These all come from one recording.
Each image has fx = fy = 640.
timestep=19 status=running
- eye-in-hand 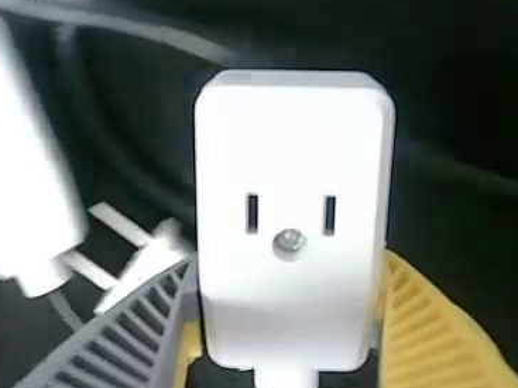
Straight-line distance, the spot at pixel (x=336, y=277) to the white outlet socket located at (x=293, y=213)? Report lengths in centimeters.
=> The white outlet socket located at (x=293, y=213) lies at a distance from the spot at pixel (x=336, y=277) of about 1.3 cm.
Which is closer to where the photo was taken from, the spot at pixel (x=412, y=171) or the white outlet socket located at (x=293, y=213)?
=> In the comparison between the spot at pixel (x=412, y=171) and the white outlet socket located at (x=293, y=213), the closer to the camera is the white outlet socket located at (x=293, y=213).
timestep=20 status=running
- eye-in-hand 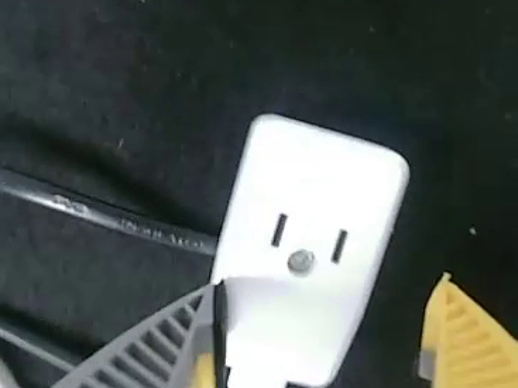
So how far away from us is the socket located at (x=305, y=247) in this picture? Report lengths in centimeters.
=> The distance from the camera to the socket located at (x=305, y=247) is 12.3 cm.
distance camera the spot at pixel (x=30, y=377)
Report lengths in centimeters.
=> The distance between the lens and the spot at pixel (x=30, y=377) is 16.0 cm.
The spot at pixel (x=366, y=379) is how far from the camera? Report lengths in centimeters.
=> By my estimate, the spot at pixel (x=366, y=379) is 15.4 cm from the camera.
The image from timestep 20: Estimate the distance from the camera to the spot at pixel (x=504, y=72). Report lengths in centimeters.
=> Measured from the camera, the spot at pixel (x=504, y=72) is 13.4 cm away.
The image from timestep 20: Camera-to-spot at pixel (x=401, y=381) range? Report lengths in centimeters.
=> The depth of the spot at pixel (x=401, y=381) is 15.3 cm.
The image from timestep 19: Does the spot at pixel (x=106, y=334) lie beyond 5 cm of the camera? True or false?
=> true
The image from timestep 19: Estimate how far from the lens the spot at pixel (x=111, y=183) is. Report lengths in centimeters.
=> The camera depth at the spot at pixel (x=111, y=183) is 15.2 cm.
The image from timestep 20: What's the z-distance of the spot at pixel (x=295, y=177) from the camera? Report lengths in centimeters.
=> The depth of the spot at pixel (x=295, y=177) is 12.0 cm.
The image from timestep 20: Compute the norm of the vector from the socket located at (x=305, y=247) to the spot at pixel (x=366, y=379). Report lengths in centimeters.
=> From the socket located at (x=305, y=247) to the spot at pixel (x=366, y=379) it is 4.8 cm.
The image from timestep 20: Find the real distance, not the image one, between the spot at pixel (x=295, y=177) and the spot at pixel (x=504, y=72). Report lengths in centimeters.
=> The spot at pixel (x=295, y=177) and the spot at pixel (x=504, y=72) are 5.2 cm apart.
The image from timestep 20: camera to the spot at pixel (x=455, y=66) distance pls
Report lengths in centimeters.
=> The camera sees the spot at pixel (x=455, y=66) at a depth of 13.4 cm.
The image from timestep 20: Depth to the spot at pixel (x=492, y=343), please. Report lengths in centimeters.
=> The distance between the lens and the spot at pixel (x=492, y=343) is 10.5 cm.
